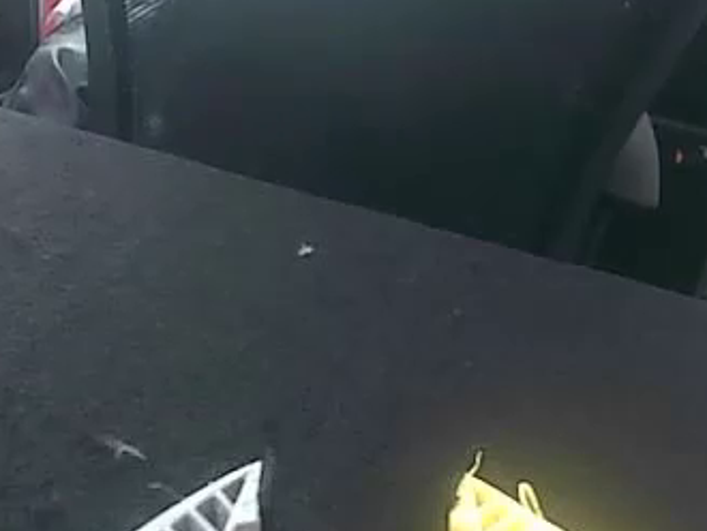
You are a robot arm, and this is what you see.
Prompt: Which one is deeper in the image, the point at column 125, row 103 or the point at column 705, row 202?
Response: point at column 705, row 202

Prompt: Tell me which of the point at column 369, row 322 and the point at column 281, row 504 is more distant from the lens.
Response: point at column 369, row 322

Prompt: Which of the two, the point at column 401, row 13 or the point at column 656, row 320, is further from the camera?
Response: point at column 401, row 13

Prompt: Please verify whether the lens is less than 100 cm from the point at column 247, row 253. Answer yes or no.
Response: yes

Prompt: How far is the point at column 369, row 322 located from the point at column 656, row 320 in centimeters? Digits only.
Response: 13.6

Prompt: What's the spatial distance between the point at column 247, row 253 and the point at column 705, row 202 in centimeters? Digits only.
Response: 128.2

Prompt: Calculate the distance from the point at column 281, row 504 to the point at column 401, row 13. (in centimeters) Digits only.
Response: 50.6

